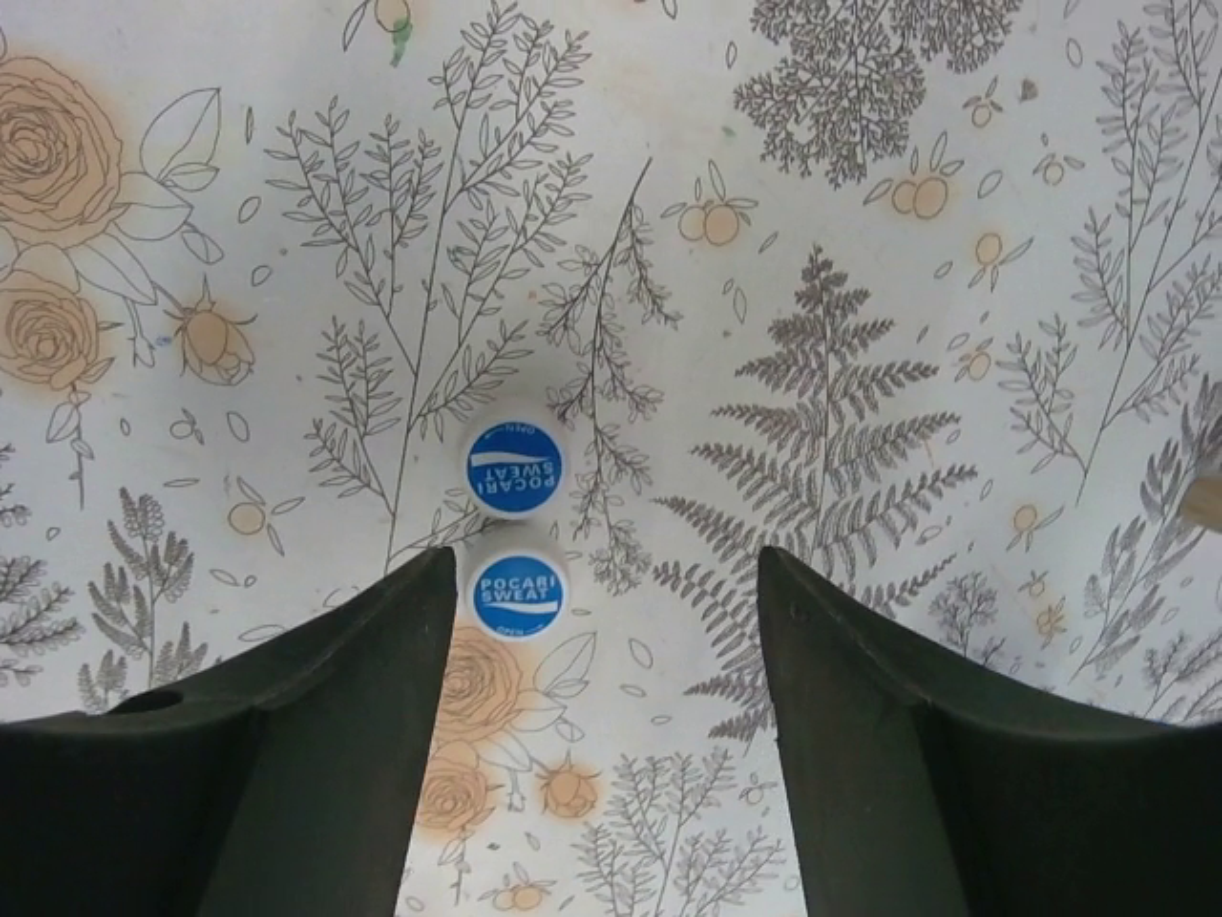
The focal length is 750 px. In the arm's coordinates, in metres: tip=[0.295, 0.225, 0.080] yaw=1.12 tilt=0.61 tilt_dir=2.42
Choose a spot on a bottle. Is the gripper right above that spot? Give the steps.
Bottle: pixel (516, 463)
Where the gripper would land: (571, 484)
Gap right in the image ≈ -0.015 m
Gap up in the image ≈ 0.007 m
Image right, in the arm's axes = (cos(yaw), sin(yaw)) = (cos(1.12), sin(1.12)) = (0.436, 0.900)
Image up, in the arm's axes = (-sin(yaw), cos(yaw)) = (-0.900, 0.436)
Move = gap right × image right + gap up × image up = -0.015 × (0.436, 0.900) + 0.007 × (-0.900, 0.436) = (-0.013, -0.010) m
Target = tip + move = (0.295, 0.225) + (-0.013, -0.010) = (0.282, 0.215) m
Length of the move = √((-0.013)² + (-0.010)²) = 0.016 m
Lined up (within 0.02 m)? 0.016 < 0.02, so yes
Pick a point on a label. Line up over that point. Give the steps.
Label: pixel (520, 591)
Where the gripper would land: (571, 484)
Gap right in the image ≈ -0.015 m
Gap up in the image ≈ -0.029 m
Image right, in the arm's axes = (cos(yaw), sin(yaw)) = (cos(1.12), sin(1.12)) = (0.436, 0.900)
Image up, in the arm's axes = (-sin(yaw), cos(yaw)) = (-0.900, 0.436)
Move = gap right × image right + gap up × image up = -0.015 × (0.436, 0.900) + (-0.029) × (-0.900, 0.436) = (0.020, -0.026) m
Target = tip + move = (0.295, 0.225) + (0.020, -0.026) = (0.315, 0.199) m
Length of the move = √(0.020² + (-0.026)²) = 0.033 m
Lined up before moving (within 0.02 m)? 0.033 ≥ 0.02, so no
